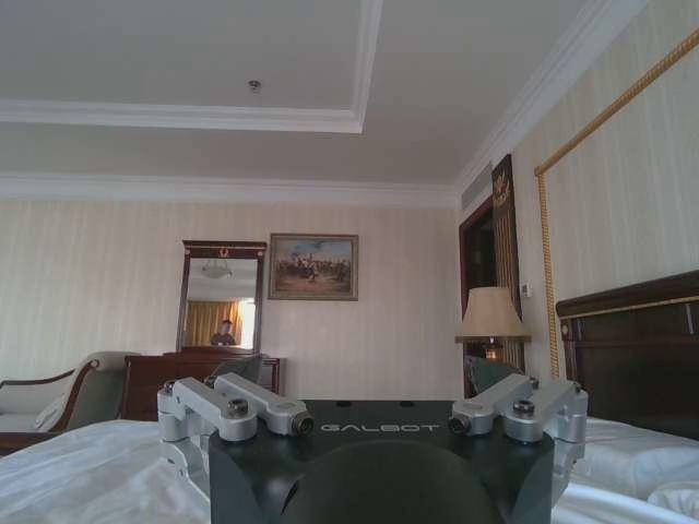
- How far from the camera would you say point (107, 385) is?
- 314.4 cm
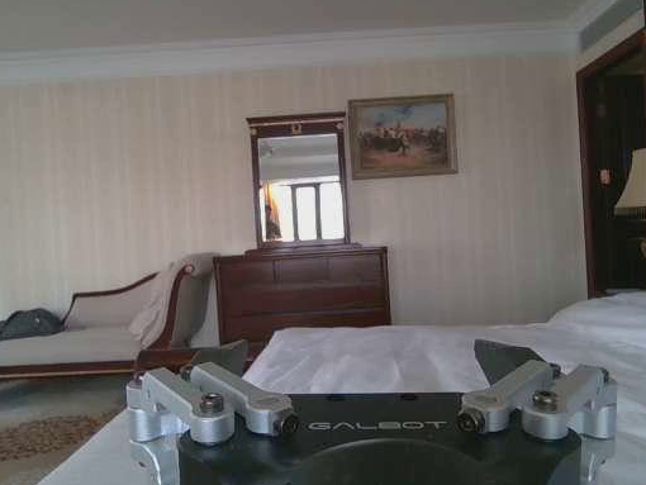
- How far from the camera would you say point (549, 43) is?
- 371.5 cm
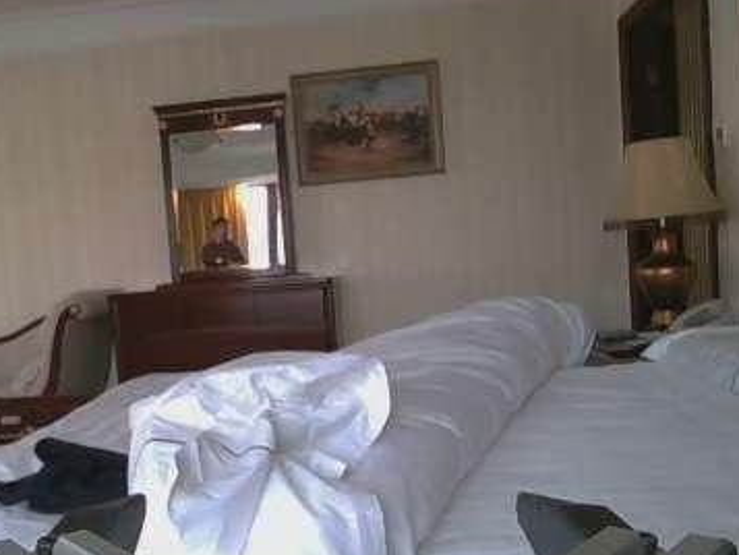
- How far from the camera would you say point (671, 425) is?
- 173.9 cm
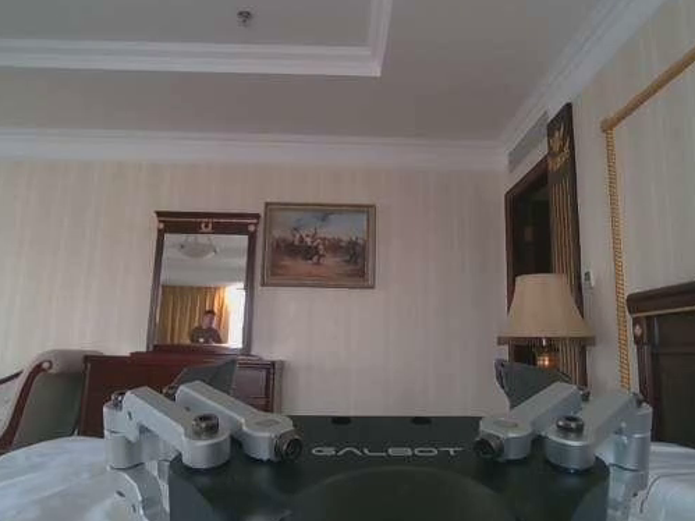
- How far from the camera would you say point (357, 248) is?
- 388.5 cm
